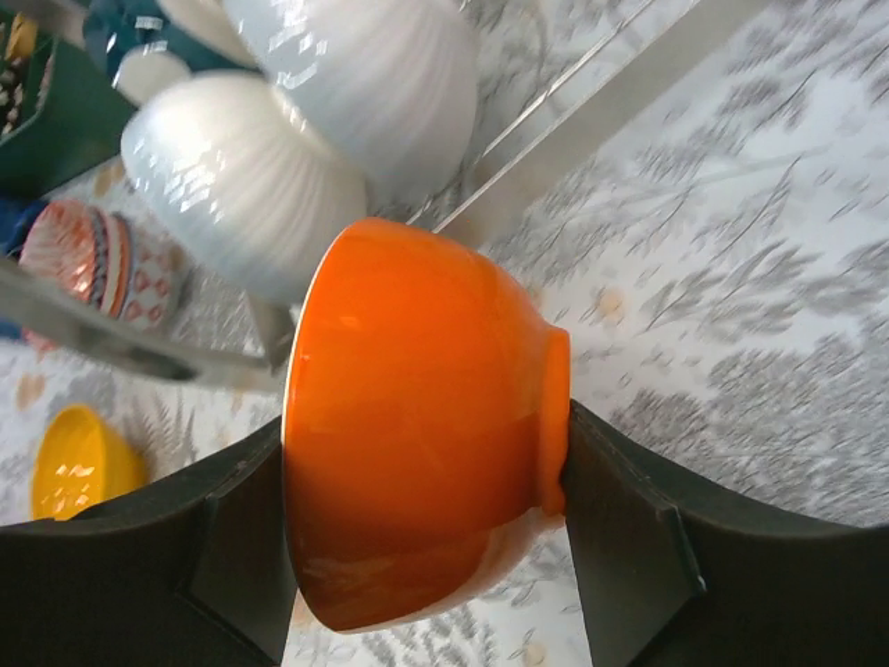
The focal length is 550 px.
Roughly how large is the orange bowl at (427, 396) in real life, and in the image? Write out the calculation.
Physical span ≈ 9.1 cm
Edge pixels: (426, 232), (426, 614)
Span in the image = 614 - 232 = 382 px
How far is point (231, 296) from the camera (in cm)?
42.6
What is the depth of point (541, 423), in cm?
12.6
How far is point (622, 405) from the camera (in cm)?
24.4
